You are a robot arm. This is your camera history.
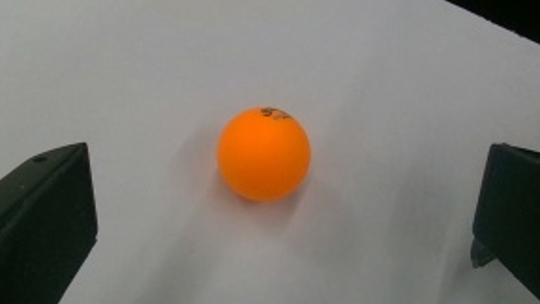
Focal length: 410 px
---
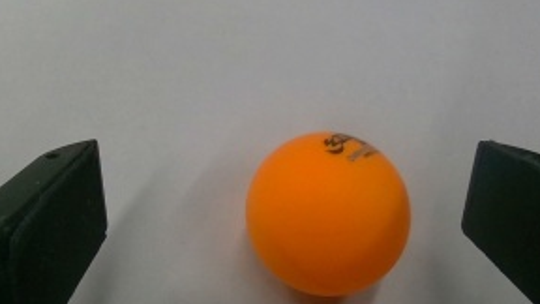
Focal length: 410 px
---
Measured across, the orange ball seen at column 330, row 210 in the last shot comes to 38 mm.
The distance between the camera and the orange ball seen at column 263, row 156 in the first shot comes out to 161 mm.
